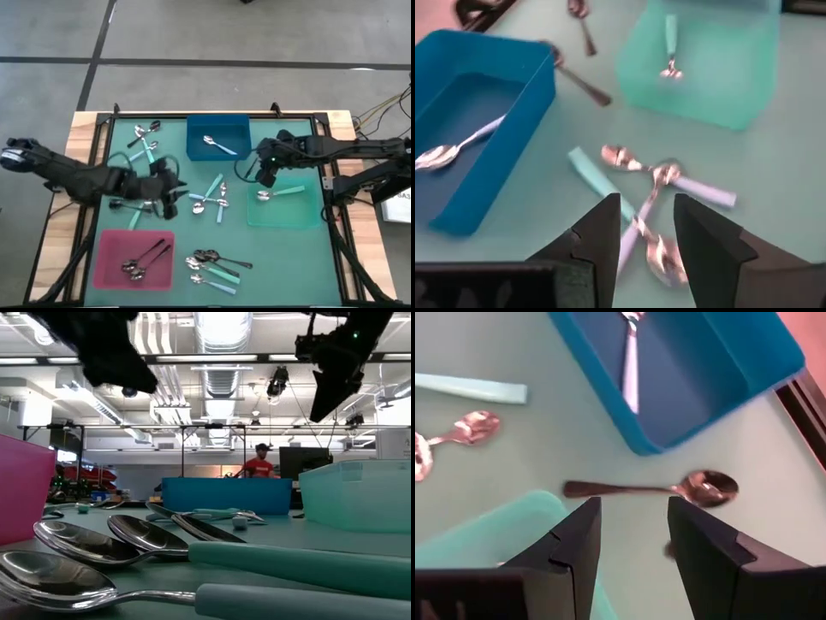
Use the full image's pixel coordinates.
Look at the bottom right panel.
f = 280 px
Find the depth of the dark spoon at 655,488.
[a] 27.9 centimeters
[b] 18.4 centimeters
a
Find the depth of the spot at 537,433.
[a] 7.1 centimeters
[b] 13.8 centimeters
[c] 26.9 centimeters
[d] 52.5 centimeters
c
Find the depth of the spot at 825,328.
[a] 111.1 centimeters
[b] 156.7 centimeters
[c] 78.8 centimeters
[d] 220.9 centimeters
b
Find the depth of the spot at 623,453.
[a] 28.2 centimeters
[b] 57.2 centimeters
a
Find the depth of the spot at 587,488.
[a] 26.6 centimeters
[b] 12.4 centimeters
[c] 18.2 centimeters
a
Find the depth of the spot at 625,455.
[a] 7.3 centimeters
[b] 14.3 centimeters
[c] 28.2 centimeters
c
